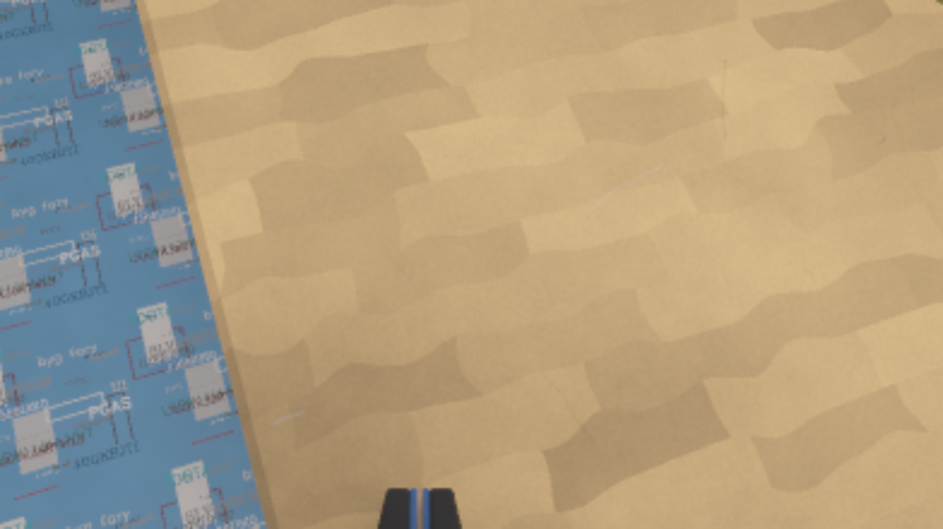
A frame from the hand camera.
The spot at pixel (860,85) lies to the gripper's right.
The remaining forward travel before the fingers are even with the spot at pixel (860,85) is 8 centimeters.
